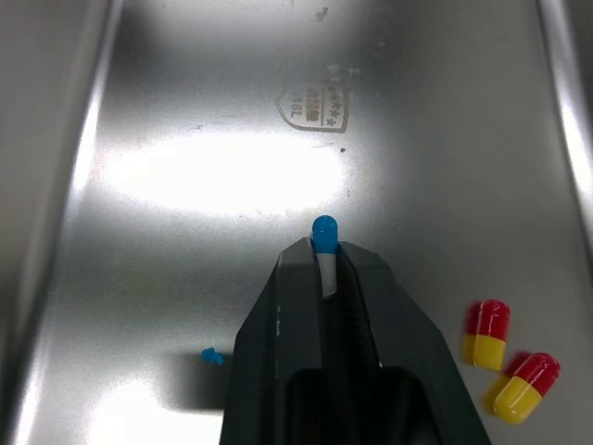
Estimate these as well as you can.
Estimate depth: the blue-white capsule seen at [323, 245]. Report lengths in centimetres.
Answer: The blue-white capsule seen at [323, 245] sits about 10.0 centimetres away.
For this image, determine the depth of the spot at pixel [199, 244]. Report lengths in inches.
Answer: It's 4.0 inches away.
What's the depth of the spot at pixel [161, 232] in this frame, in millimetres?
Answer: Close to 102 millimetres.
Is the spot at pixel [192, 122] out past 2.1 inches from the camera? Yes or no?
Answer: yes
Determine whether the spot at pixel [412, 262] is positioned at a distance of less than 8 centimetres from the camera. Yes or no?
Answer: no
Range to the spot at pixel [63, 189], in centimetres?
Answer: About 10.2 centimetres.
